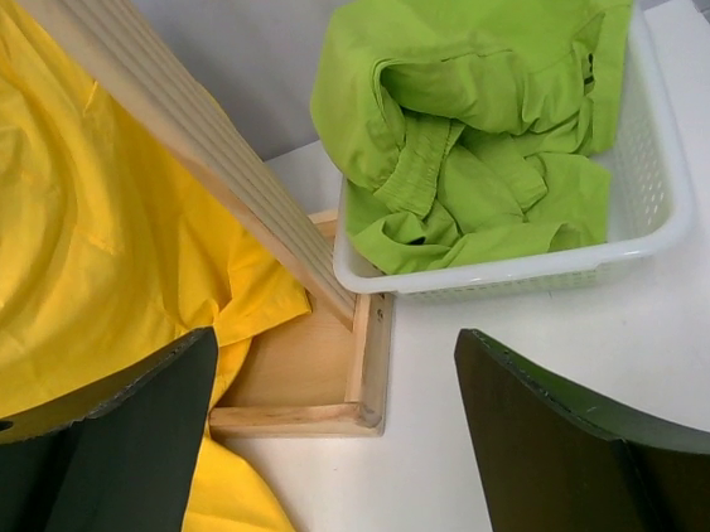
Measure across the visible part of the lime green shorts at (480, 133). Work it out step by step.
Physical size: about 28.0 cm
Endpoints: (319, 133), (614, 133)
Size in pixels = 614 - 319 = 295 px
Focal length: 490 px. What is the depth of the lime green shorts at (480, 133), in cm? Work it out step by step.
Distance from the camera = focal length * physical size / size in pixels = 490 * 28.0 / 295 = 46.5 cm
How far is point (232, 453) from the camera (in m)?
0.48
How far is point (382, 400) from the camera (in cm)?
46.5
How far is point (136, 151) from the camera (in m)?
0.45
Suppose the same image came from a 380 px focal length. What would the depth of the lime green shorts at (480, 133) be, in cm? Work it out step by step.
Distance from the camera = focal length * physical size / size in pixels = 380 * 28.0 / 295 = 36.1 cm
